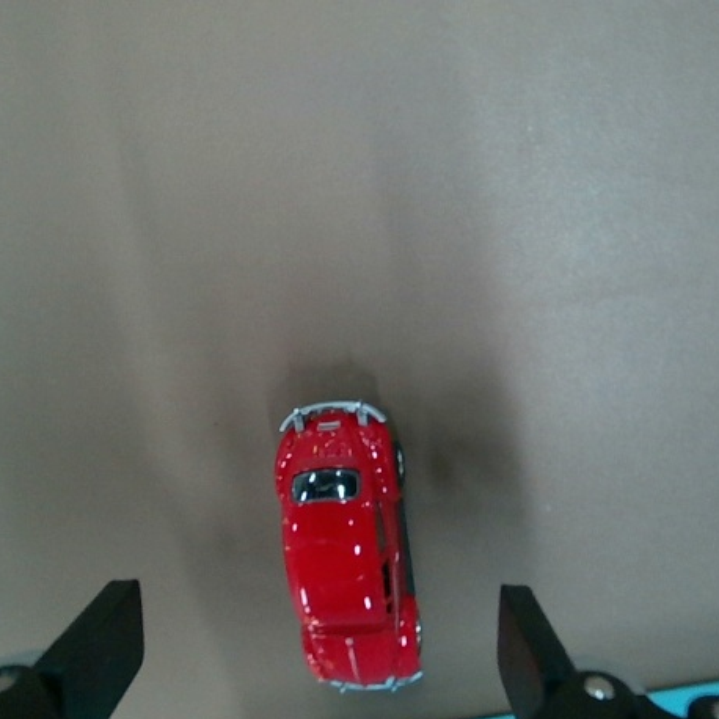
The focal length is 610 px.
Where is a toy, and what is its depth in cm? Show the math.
Location: (339, 462)
Edges: (332, 401), (361, 689)
Size in the image = sqrt((361 - 332)**2 + (689 - 401)**2) = 289 px
Actual size ~ 10.7 cm
Distance = focal length * actual size / size in the image = 610 * 10.7 / 289 = 22.6 cm
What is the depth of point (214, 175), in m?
0.224
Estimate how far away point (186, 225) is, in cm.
22.9
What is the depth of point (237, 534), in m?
0.249
